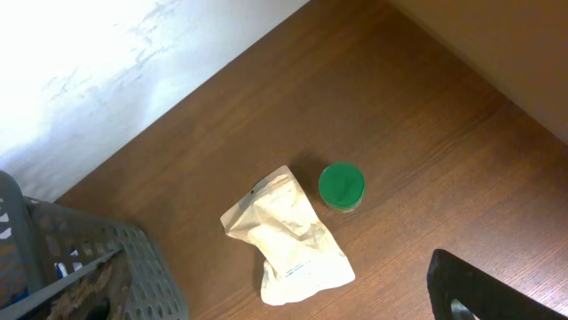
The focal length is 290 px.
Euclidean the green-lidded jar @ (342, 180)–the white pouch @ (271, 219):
135 mm
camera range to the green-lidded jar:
416 mm
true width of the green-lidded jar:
66 mm
